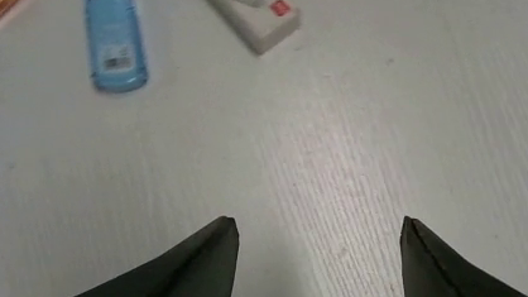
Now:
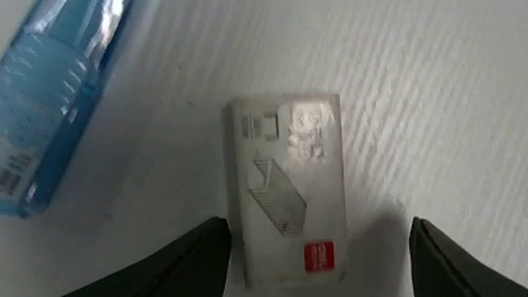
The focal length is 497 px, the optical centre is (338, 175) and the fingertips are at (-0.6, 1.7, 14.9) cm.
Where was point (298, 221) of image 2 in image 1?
out of view
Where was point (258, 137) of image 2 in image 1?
out of view
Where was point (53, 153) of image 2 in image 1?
[134, 41]
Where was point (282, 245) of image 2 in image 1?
[260, 11]
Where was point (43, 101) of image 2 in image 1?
[116, 21]
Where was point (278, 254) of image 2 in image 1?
[261, 15]
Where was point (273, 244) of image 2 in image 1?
[255, 13]
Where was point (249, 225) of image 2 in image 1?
[238, 11]
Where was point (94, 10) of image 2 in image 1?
out of view
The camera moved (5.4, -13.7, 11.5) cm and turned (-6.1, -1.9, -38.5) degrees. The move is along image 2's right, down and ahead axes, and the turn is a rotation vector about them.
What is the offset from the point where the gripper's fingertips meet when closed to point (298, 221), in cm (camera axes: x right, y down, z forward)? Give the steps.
In image 1: out of view, so can't triangulate
Depth by eye ≈ 13.9 cm
Right of the camera = (x − centre x) × depth ÷ focal length = (298 − 338) × 13.9 ÷ 497 = -1.1 cm
Down from the camera = (y − centre y) × depth ÷ focal length = (221 − 175) × 13.9 ÷ 497 = 1.3 cm
From the fingertips = (right, down, depth) − fingertips = (-1.1, 1.3, 13.9) − (-0.6, 1.7, 14.9) = (-0.5, -0.4, -1.0) cm
Would closing now pinch that exact spot? maybe
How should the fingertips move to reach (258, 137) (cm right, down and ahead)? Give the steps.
In image 1: out of view, so can't triangulate
Depth by eye ≈ 13.5 cm
Right of the camera = (x − centre x) × depth ÷ focal length = (258 − 338) × 13.5 ÷ 497 = -2.2 cm
Down from the camera = (y − centre y) × depth ÷ focal length = (137 − 175) × 13.5 ÷ 497 = -1.0 cm
From the fingertips = (right, down, depth) − fingertips = (-2.2, -1.0, 13.5) − (-0.6, 1.7, 14.9) = (-1.6, -2.7, -1.4) cm
Would closing now pinch that exact spot? no
